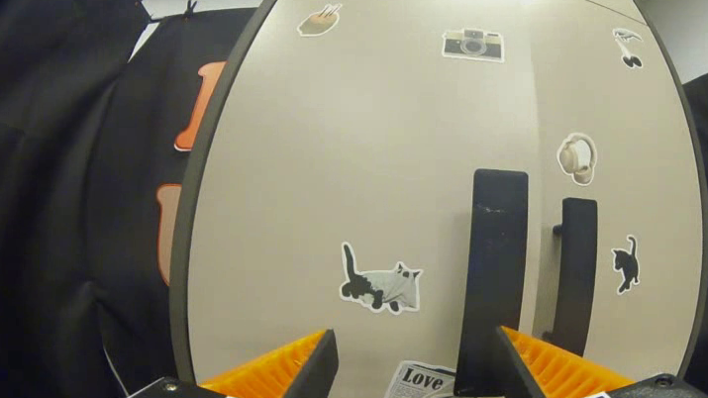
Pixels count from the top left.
what depth is the surface at (358, 47) at
(Unit: m) 0.250 m
How far is the surface at (362, 126) beyond the surface at (605, 385) as seen from the camera? (Unit: m) 0.164 m
Camera distance of the surface at (448, 29)? (Unit: m) 0.248 m
Let me know the depth of the surface at (344, 117). (Unit: m) 0.232 m
